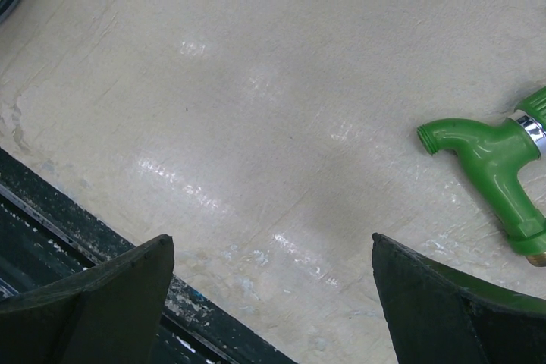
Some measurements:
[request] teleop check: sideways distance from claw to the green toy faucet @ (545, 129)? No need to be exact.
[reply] 14 centimeters to the right.
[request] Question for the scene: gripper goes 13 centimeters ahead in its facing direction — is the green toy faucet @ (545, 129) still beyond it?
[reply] No.
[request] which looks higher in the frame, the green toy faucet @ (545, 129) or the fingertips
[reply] The green toy faucet @ (545, 129).
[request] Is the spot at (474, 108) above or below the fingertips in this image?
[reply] Above.
